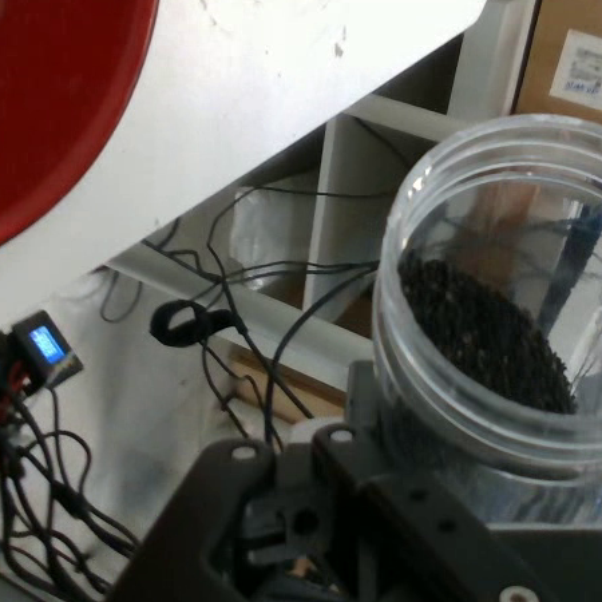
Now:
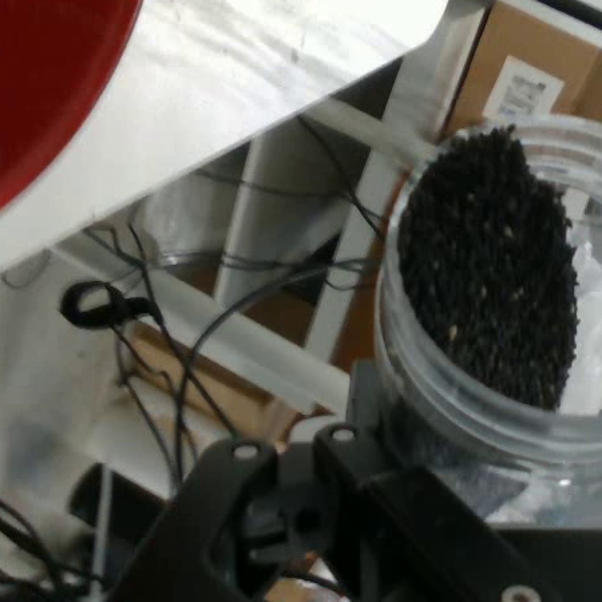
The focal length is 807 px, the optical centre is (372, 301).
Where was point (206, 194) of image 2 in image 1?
[286, 214]
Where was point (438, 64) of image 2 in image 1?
[497, 49]
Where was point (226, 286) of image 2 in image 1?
[311, 298]
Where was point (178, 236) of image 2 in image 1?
[263, 257]
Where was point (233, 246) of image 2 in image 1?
[315, 255]
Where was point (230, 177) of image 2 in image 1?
[305, 190]
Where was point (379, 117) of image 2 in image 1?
[443, 111]
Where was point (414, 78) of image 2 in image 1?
[474, 67]
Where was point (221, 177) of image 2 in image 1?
[295, 191]
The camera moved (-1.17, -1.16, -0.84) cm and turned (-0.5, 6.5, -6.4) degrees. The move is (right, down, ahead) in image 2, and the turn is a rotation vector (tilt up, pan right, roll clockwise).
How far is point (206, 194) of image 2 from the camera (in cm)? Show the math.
In image 1: (286, 214)
Lens distortion: small
With the camera's turn undone = (286, 214) rotated by (0.5, -6.5, 6.4) degrees = (203, 191)
Shift in x = 203 − 206 = -3 px, too small to triangulate
Depth ≈ 159.1 cm
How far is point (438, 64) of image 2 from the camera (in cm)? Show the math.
In image 1: (497, 49)
Lens distortion: small
With the camera's turn undone = (497, 49) rotated by (0.5, -6.5, 6.4) degrees = (432, 55)
Shift in y = 55 − 64 = -9 px, too small to triangulate
Depth ≈ 113.5 cm
